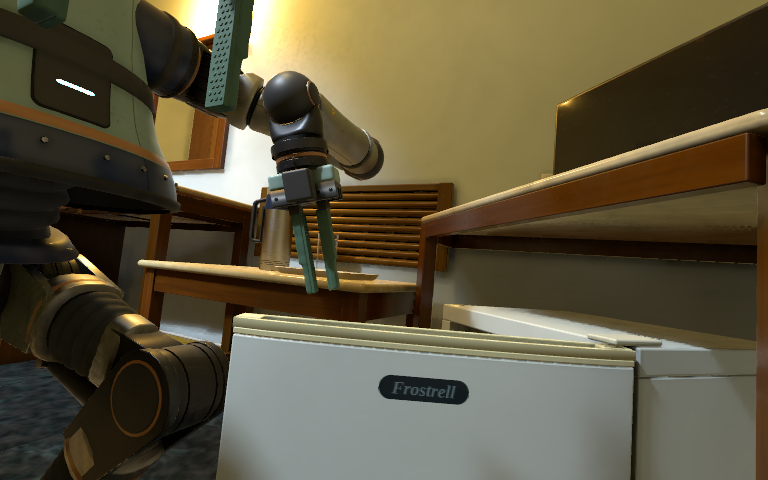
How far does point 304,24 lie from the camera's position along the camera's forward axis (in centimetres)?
176.9

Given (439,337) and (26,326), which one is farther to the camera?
(26,326)

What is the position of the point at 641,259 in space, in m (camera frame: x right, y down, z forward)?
(0.742, 0.056, 1.089)

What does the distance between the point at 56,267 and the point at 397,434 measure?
0.630 m

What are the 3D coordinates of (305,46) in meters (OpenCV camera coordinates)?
(-0.363, -0.896, 1.751)

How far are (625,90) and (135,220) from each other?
209.1cm

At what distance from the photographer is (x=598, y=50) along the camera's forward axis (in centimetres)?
120.2

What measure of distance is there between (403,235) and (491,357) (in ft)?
3.262

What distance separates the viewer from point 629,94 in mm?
905

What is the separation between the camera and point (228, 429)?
424mm

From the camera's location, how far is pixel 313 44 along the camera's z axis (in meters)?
1.731

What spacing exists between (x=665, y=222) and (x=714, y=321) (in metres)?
0.460

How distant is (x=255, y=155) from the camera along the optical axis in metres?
1.813

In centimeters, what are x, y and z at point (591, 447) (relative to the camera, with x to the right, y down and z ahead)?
(23.2, 23.2, 42.4)

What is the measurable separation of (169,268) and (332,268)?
90.5 cm

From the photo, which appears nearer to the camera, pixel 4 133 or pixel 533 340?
pixel 4 133

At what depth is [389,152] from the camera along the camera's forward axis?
58.78 inches

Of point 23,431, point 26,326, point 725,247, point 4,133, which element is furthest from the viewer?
point 23,431

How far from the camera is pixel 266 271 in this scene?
3.737 feet

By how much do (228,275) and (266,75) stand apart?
121.5 cm

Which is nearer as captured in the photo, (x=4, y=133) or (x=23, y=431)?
(x=4, y=133)

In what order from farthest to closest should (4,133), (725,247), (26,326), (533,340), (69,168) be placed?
(725,247), (26,326), (533,340), (69,168), (4,133)

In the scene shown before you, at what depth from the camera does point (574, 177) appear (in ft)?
1.732
